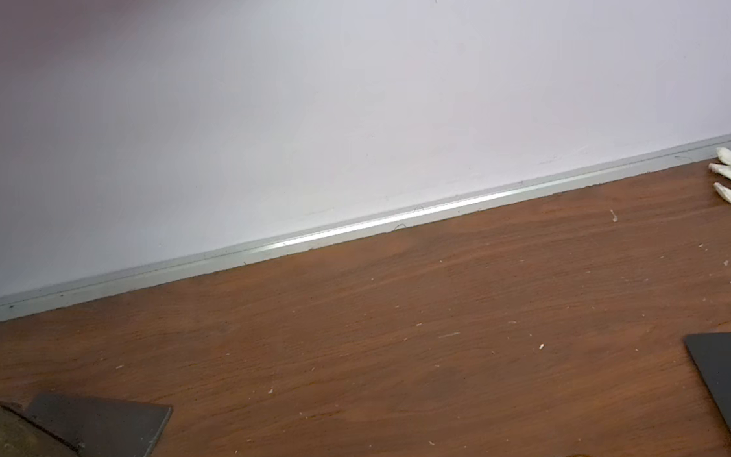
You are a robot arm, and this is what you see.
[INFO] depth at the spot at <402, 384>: 15 inches
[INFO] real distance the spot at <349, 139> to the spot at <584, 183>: 11 inches
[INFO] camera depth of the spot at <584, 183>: 20 inches
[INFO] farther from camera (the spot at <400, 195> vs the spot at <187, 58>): the spot at <400, 195>
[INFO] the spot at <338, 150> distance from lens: 19 inches
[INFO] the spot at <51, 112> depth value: 17 inches
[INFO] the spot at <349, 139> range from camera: 19 inches
